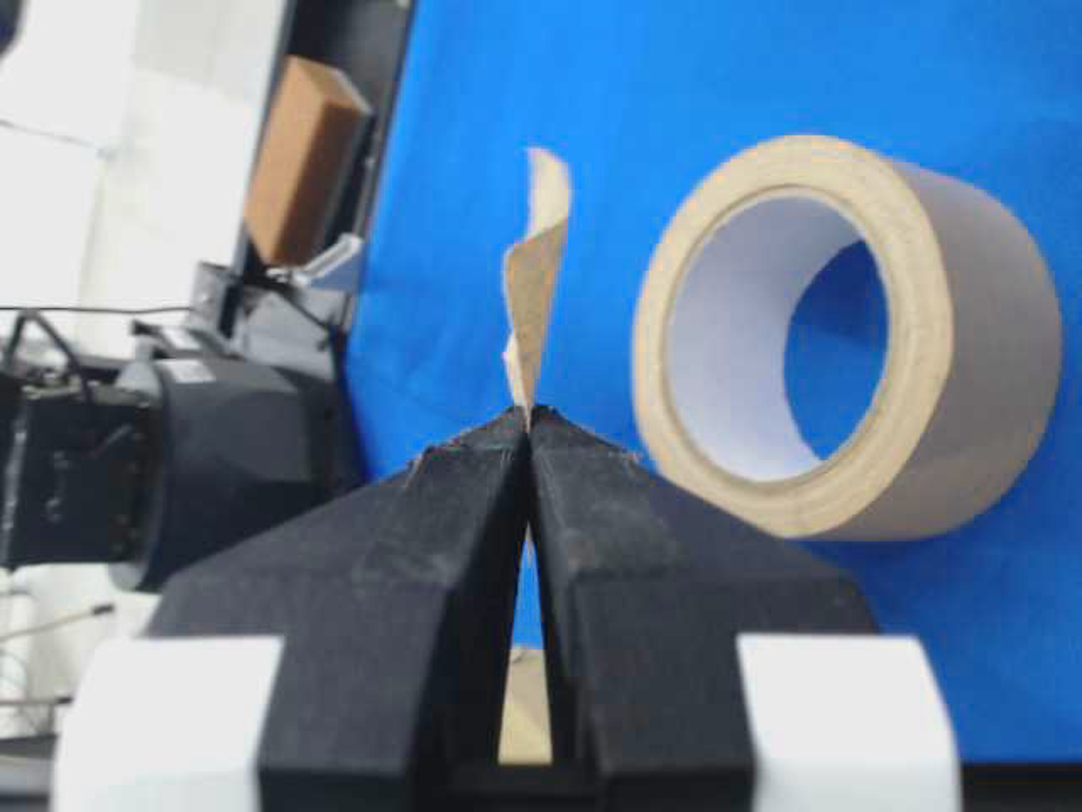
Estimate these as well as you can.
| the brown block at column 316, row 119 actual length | 12 cm |
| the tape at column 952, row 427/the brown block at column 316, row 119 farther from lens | the brown block |
